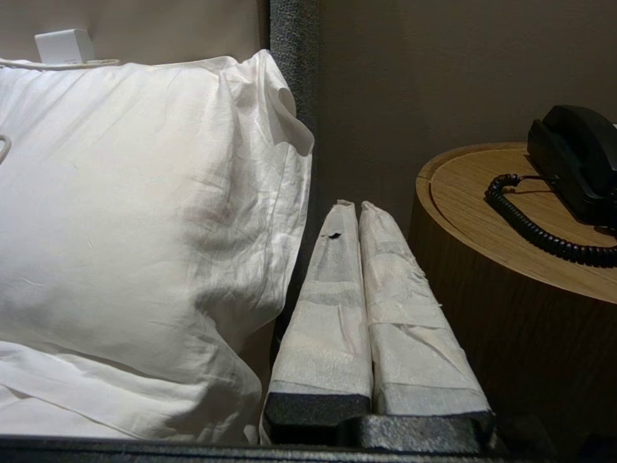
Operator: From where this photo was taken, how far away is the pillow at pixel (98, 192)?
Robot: Around 33.8cm
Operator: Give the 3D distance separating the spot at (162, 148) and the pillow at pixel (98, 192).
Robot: Around 7.3cm
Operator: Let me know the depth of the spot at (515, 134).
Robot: Around 74.9cm
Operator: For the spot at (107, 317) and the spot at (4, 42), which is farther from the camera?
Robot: The spot at (4, 42)
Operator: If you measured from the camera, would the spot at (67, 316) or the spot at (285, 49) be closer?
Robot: The spot at (67, 316)
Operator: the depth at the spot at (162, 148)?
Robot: Around 38.5cm
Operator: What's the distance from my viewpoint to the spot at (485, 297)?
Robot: Around 40.4cm
